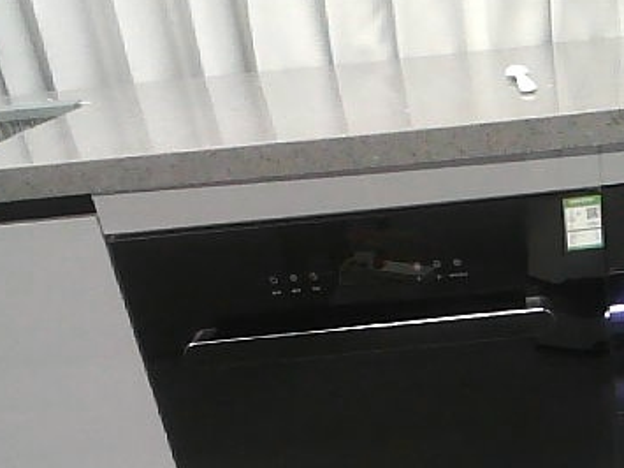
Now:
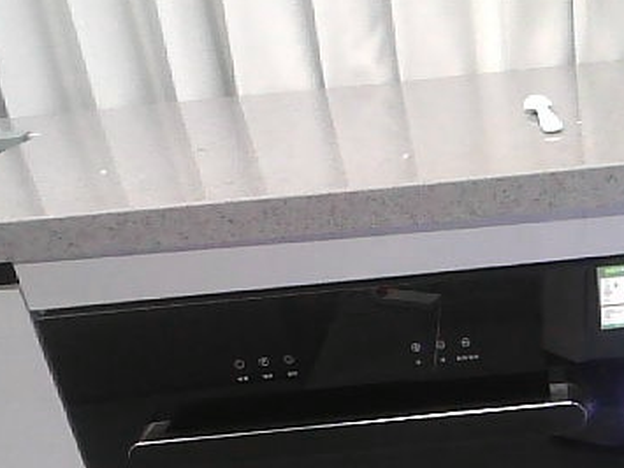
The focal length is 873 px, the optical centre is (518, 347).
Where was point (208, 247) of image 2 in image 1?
[250, 181]
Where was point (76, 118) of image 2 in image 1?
[117, 91]
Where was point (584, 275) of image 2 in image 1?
[552, 205]
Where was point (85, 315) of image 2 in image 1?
[149, 239]
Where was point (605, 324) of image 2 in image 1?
[570, 246]
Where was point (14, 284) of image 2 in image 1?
[91, 213]
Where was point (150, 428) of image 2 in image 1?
[200, 333]
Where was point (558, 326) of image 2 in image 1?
[532, 248]
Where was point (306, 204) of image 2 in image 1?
[329, 146]
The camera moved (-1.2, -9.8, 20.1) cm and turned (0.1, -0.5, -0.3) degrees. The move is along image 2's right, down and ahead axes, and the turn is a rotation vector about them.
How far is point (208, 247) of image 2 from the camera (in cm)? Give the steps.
Match in image 1: (250, 181)
Lens distortion: small
Corrected for the turn = (250, 181) rotated by (-0.1, 0.5, 0.3) degrees = (259, 182)
Shift in y = 182 - 247 = -65 px
Pixels from centre = 182 - 347 = -165 px
Depth = (focal length × move down - pixels from centre × move ahead) / shift = (873 × (-9.8) - (-165) × 20.1) / (-65) = (-8555.4 - (-3316.5)) / (-65) = -5238.9 / (-65) = 80.6 cm
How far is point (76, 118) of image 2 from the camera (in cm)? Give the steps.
Match in image 1: (117, 91)
Lens distortion: small
Corrected for the turn = (117, 91) rotated by (-0.1, 0.5, 0.3) degrees = (128, 92)
Shift in x = 128 - 76 = 52 px
Pixels from centre = 128 - 518 = -390 px
Depth = (focal length × move right - pixels from centre × move ahead) / shift = (873 × (-1.2) - (-390) × 20.1) / 52 = (-1047.6 - (-7839)) / 52 = 6791.4 / 52 = 130.6 cm
